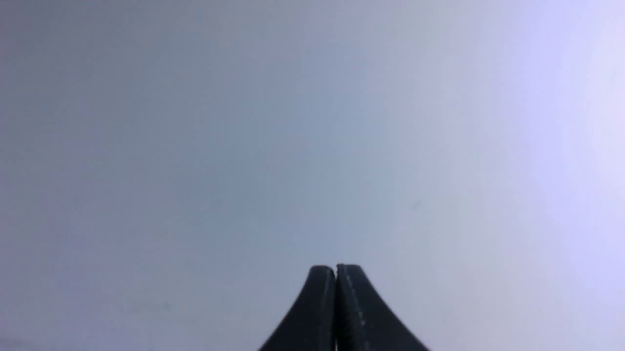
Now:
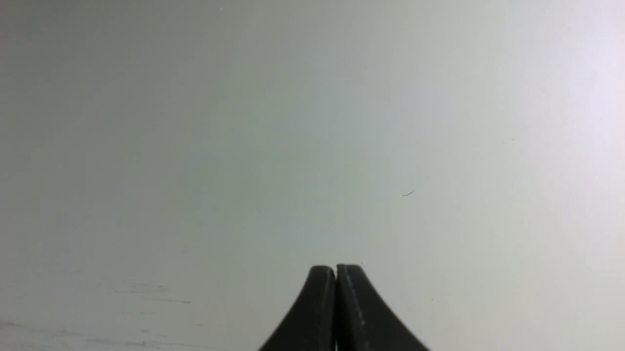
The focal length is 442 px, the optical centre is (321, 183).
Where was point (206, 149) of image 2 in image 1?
[201, 160]
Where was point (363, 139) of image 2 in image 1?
[370, 143]
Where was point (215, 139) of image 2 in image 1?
[209, 148]
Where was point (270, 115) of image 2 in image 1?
[268, 120]
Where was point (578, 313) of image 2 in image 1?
[600, 320]
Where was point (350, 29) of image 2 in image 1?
[352, 20]
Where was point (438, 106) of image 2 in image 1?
[452, 104]
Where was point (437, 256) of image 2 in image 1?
[451, 265]
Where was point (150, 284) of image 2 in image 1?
[152, 301]
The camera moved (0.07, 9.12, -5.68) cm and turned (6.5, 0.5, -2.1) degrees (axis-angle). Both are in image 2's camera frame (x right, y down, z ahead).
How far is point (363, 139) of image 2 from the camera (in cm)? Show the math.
Match in image 1: (370, 143)
Lens distortion: small
Corrected for the turn = (370, 143) rotated by (-6.5, -0.5, 2.1) degrees = (366, 195)
Parallax in y = 195 - 139 = 56 px
Pixels from centre = 195 - 183 = 12 px
Depth = (focal length * move down - pixels from centre * move ahead) / parallax = (442 * 9.12 - 12 * (-5.68)) / 56 = (4031.04 - (-68.16)) / 56 = 4099.2 / 56 = 73.2 cm
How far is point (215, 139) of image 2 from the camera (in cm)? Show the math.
Match in image 1: (209, 148)
Lens distortion: small
Corrected for the turn = (209, 148) rotated by (-6.5, -0.5, 2.1) degrees = (206, 194)
Parallax in y = 194 - 139 = 55 px
Pixels from centre = 194 - 183 = 11 px
Depth = (focal length * move down - pixels from centre * move ahead) / parallax = (442 * 9.12 - 11 * (-5.68)) / 55 = (4031.04 - (-62.48)) / 55 = 4093.52 / 55 = 74.4 cm
